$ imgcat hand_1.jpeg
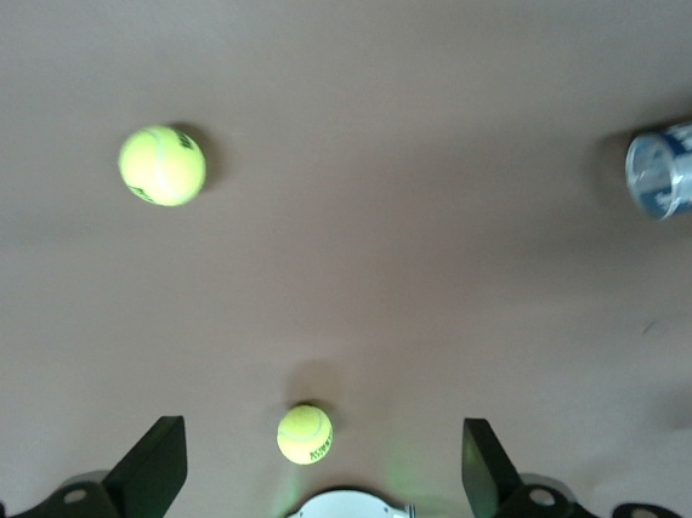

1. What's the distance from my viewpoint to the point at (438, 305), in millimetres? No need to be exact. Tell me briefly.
It's roughly 520 mm from the lens.
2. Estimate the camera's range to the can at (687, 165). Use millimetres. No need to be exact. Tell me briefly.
Roughly 383 mm.
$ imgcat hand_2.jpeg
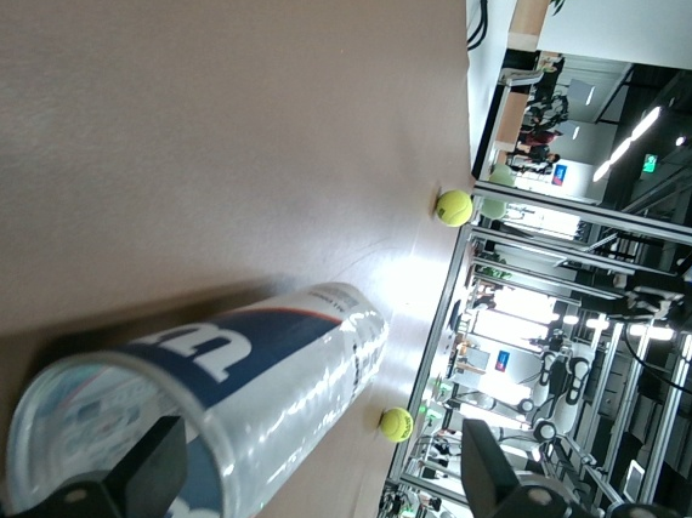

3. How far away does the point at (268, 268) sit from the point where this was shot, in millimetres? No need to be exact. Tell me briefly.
Roughly 280 mm from the viewpoint.
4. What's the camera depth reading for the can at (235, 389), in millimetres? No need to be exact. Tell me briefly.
Around 157 mm.
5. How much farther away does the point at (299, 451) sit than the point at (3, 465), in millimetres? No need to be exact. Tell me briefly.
I'd say 45 mm.
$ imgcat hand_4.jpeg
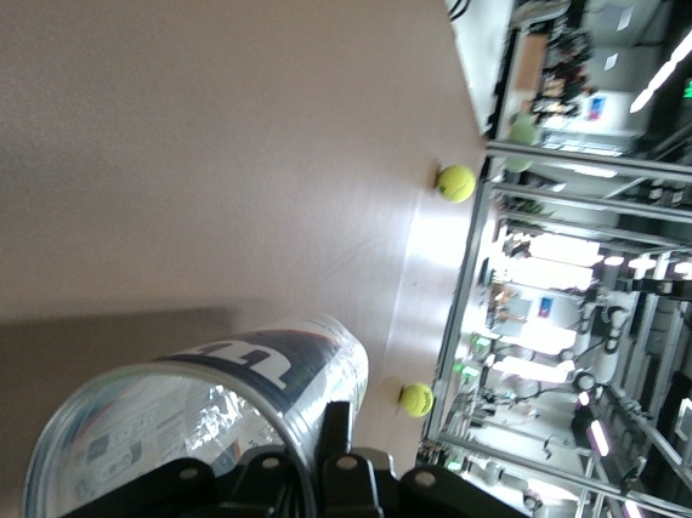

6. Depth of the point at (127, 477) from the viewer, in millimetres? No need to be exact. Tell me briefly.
170 mm.
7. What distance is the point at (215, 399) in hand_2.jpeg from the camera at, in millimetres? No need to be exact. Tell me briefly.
Around 148 mm.
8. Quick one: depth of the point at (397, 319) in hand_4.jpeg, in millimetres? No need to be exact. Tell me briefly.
Its depth is about 819 mm.
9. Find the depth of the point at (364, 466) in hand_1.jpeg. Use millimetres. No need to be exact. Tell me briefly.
Somewhere near 652 mm.
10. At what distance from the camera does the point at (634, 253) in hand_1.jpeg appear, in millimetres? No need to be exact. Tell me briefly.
I'd say 484 mm.
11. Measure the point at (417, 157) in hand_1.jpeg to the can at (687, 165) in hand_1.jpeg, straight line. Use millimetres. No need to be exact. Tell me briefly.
About 224 mm, straight-line.
